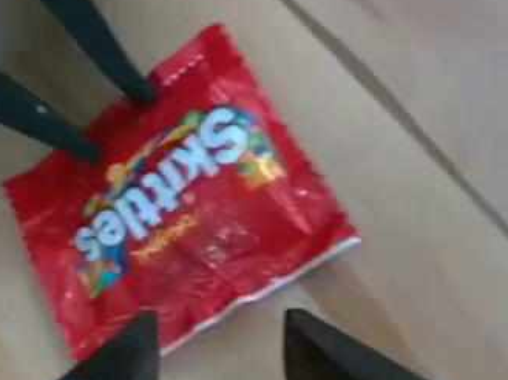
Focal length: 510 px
Q: Let's figure out how wide the red candy packet is. Answer in m. Digits only.
A: 0.08
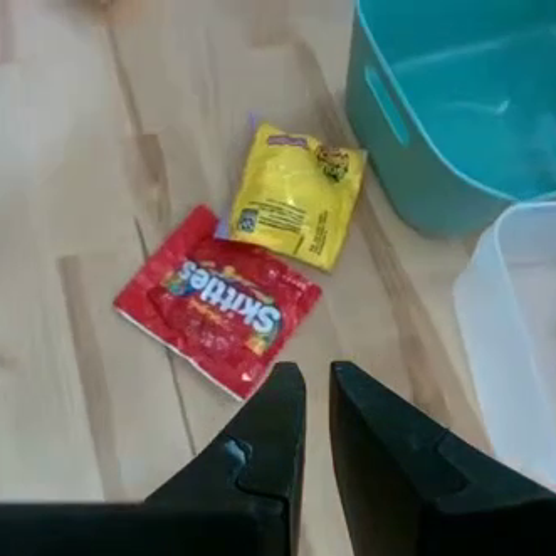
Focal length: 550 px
Q: Let's figure out how wide the yellow packet at <296, 200> is. Answer in m. Digits only.
A: 0.06
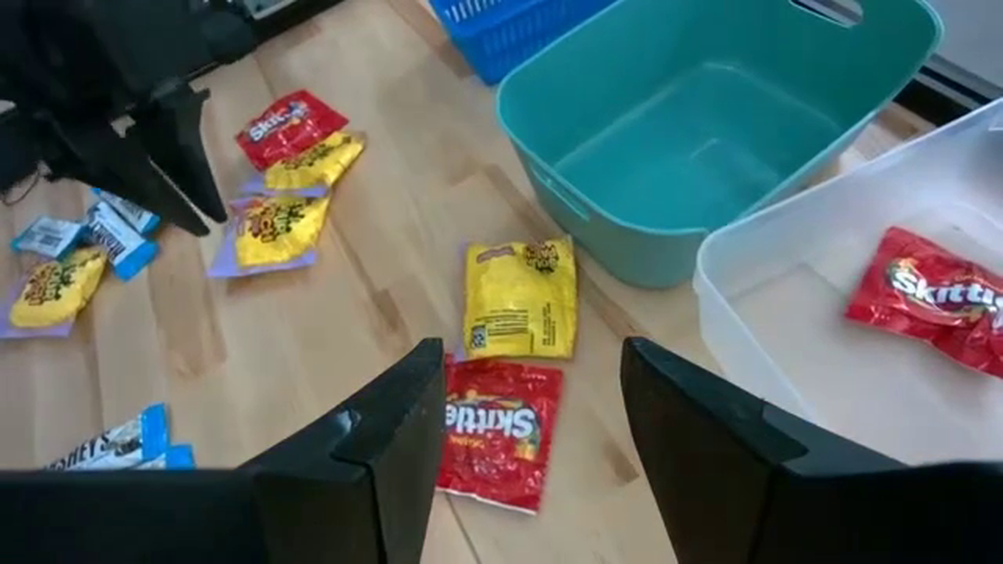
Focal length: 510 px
Q: Let's figure out how wide the yellow candy at <279, 226> is. Answer in m. Digits only.
A: 0.06
